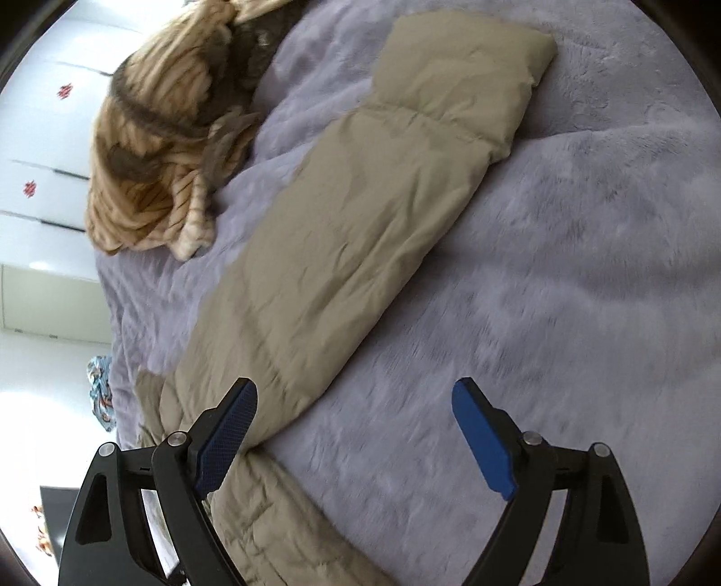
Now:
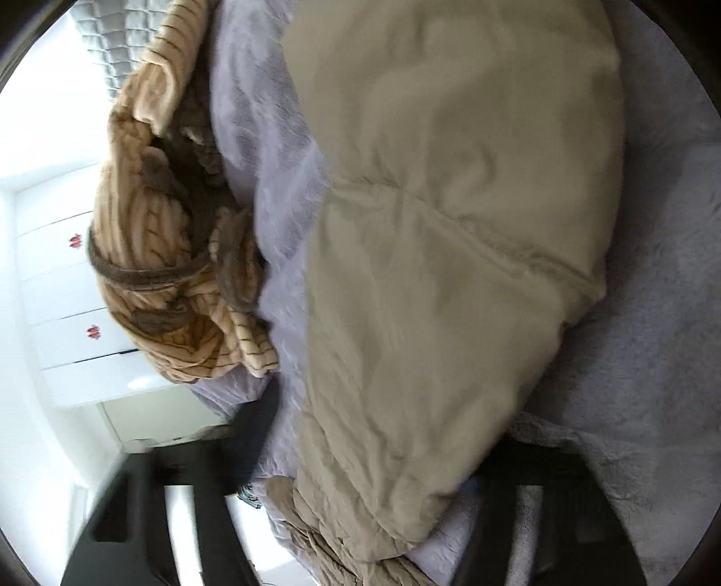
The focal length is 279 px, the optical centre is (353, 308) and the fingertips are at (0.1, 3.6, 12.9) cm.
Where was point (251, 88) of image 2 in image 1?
[344, 31]
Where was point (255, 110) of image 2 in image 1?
[333, 46]
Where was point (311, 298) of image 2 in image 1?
[302, 167]
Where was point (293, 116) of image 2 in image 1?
[359, 62]
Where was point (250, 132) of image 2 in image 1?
[312, 58]
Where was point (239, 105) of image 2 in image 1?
[322, 37]
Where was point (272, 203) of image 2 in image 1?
[293, 111]
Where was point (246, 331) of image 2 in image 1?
[201, 203]
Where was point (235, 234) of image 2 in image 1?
[243, 123]
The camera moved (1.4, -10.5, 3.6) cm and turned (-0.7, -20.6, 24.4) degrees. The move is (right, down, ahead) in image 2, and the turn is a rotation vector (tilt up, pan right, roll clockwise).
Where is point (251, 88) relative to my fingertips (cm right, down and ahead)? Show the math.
Same point in image 1: (344, 31)
Lens distortion: too large to triangulate
Depth by eye: about 17.4 cm
Right of the camera: about -9.0 cm
Down from the camera: about -19.3 cm
Offset = (right, down, depth) - fingertips = (-9.0, -19.3, 17.4) - (0.1, 3.6, 12.9) = (-9.1, -22.9, 4.5) cm
Between the fingers? no
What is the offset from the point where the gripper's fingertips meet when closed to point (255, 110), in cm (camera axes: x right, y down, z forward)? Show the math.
Same point in image 1: (333, 46)
Lens distortion: too large to triangulate
Depth by eye: about 19.0 cm
Right of the camera: about -8.7 cm
Down from the camera: about -17.7 cm
Offset = (right, down, depth) - fingertips = (-8.7, -17.7, 19.0) - (0.1, 3.6, 12.9) = (-8.8, -21.3, 6.1) cm
Between the fingers? no
